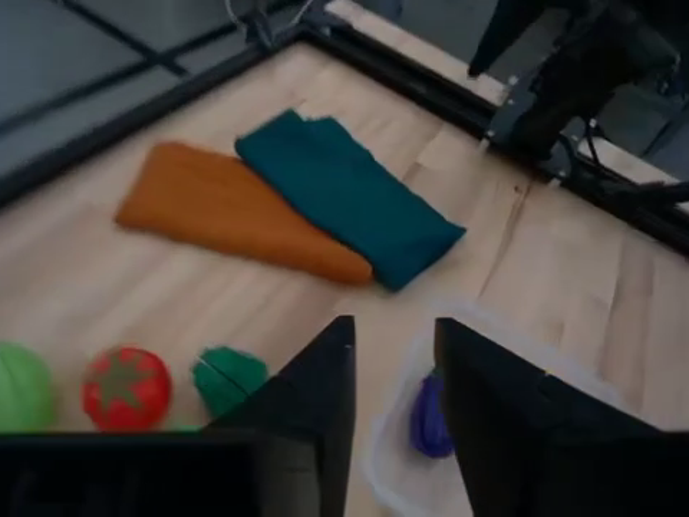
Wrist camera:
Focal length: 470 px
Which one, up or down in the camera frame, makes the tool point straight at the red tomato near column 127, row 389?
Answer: I'd say down.
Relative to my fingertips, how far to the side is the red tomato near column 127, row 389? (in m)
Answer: Roughly 0.154m to the left for the red tomato near column 127, row 389.
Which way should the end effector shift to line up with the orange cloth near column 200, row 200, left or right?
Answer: Left, as far as I can tell.
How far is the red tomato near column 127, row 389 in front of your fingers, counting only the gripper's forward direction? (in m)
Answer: 0.148m more.
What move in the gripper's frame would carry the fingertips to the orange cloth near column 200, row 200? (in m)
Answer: The hand-frame displacement from the fingertips to the orange cloth near column 200, row 200 is 0.158m to the left, 0.040m down and 0.338m forward.
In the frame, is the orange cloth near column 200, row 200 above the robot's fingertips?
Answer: Yes.
